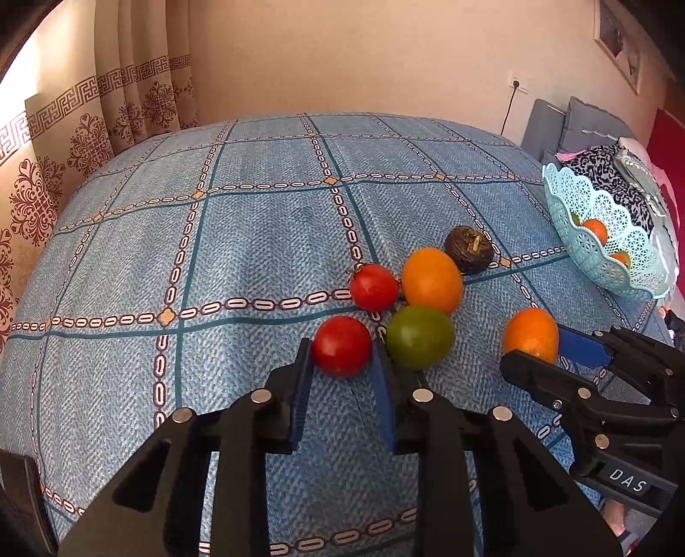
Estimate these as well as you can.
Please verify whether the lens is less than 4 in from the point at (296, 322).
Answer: no
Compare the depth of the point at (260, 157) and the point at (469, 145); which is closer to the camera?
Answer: point at (260, 157)
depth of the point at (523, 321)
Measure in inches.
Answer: 4.5
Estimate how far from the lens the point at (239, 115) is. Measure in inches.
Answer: 34.2
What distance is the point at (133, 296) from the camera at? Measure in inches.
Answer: 5.4
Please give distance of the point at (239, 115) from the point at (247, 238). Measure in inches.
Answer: 39.6
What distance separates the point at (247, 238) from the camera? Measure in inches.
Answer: 7.0
